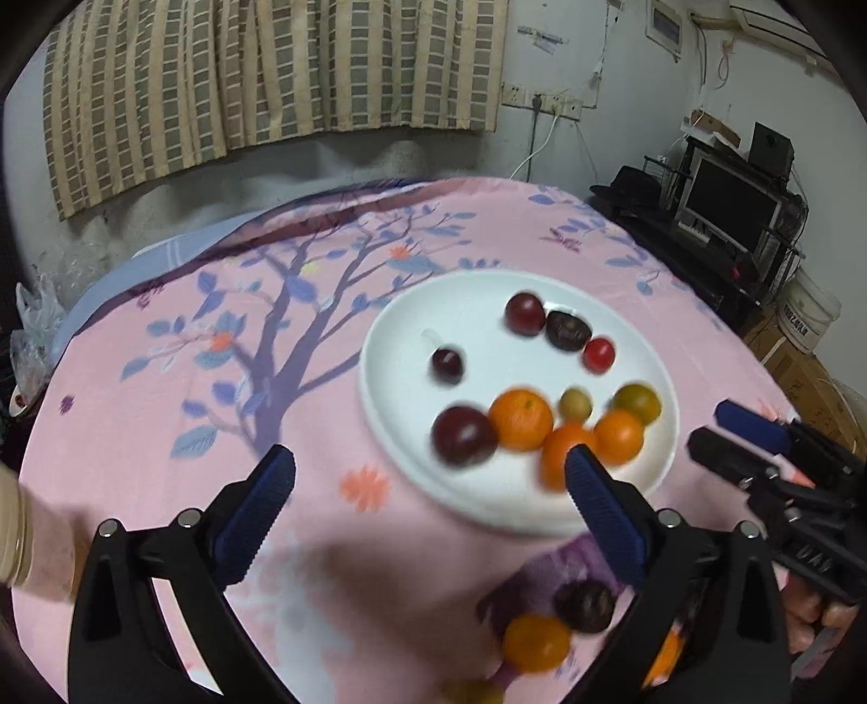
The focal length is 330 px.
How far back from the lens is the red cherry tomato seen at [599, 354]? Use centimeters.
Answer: 27
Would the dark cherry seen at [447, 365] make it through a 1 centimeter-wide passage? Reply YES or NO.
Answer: NO
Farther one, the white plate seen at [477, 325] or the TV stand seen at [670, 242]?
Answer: TV stand
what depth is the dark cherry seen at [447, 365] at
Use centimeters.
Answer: 24
